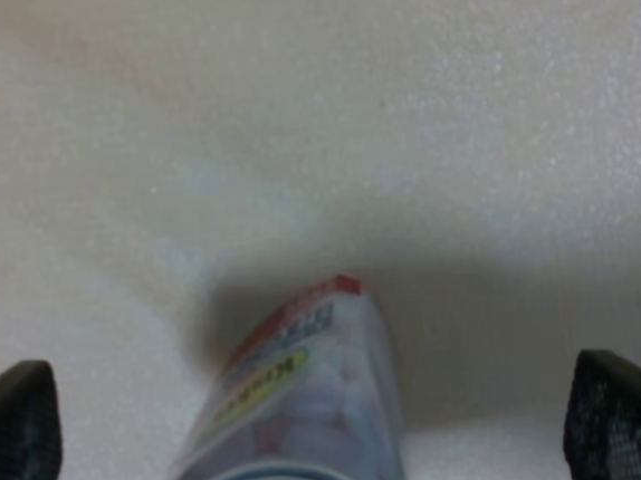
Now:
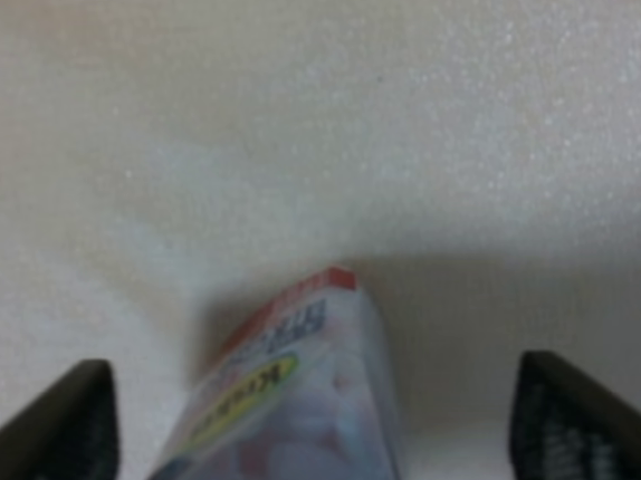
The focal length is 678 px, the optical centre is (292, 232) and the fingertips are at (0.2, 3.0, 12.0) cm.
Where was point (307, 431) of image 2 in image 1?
[317, 414]
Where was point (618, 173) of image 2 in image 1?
[599, 188]
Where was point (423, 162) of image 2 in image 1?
[422, 179]
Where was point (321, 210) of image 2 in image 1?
[328, 222]
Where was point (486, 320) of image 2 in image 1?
[482, 325]
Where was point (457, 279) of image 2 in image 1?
[454, 286]
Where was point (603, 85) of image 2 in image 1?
[584, 109]
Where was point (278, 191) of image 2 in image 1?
[288, 205]
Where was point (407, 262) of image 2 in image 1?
[407, 270]
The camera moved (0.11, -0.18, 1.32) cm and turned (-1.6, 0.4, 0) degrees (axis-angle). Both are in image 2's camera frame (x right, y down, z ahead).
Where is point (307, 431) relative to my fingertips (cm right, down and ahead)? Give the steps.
In image 1: (317, 414)
Lens distortion: small
Corrected for the turn = (317, 414) rotated by (1.6, -0.4, 0) degrees = (312, 394)
Parallax in y = 394 - 431 = -37 px
Pixels from centre = 394 - 232 = 162 px
Depth = (focal length · move down - pixels from centre · move ahead) / parallax = (678 · (-0.18) - 162 · 1.32) / (-37) = (-122.04 - 213.84) / (-37) = -335.88 / (-37) = 9.1 cm
Right of the camera = (x - centre x) · depth / focal length = (307 - 292) · 9.1 / 678 = 0.2 cm
Down from the camera = (y - centre y) · depth / focal length = (431 - 232) · 9.1 / 678 = 2.7 cm
From the fingertips = (right, down, depth) - fingertips = (0.2, 2.7, 9.1) - (0.2, 3.0, 12.0) = (0.0, -0.3, -2.9) cm
Is that point where the fingertips would close? maybe
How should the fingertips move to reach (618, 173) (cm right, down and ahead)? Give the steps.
In image 1: (599, 188)
Lens distortion: small
Corrected for the turn = (599, 188) rotated by (1.6, -0.4, 0) degrees = (594, 169)
Parallax in x = 594 - 618 = -24 px
Pixels from centre = 594 - 292 = 302 px
Depth = (focal length · move right - pixels from centre · move ahead) / parallax = (678 · 0.11 - 302 · 1.32) / (-24) = (74.58 - 398.64) / (-24) = -324.06 / (-24) = 13.5 cm
Right of the camera = (x - centre x) · depth / focal length = (618 - 292) · 13.5 / 678 = 6.5 cm
Down from the camera = (y - centre y) · depth / focal length = (173 - 232) · 13.5 / 678 = -1.2 cm
From the fingertips = (right, down, depth) - fingertips = (6.5, -1.2, 13.5) - (0.2, 3.0, 12.0) = (6.3, -4.2, 1.5) cm
Is that point where the fingertips would close? no
